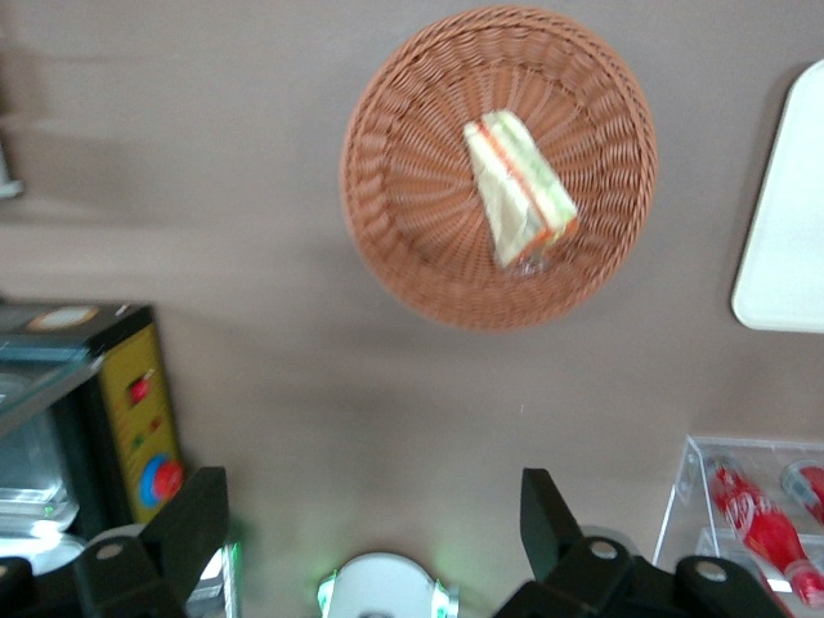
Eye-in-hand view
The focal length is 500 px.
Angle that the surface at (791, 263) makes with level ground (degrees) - 0 degrees
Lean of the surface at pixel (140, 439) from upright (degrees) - 0 degrees
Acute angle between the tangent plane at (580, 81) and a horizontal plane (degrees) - 58 degrees
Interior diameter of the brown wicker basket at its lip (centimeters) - 28 centimetres
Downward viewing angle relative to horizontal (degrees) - 71 degrees
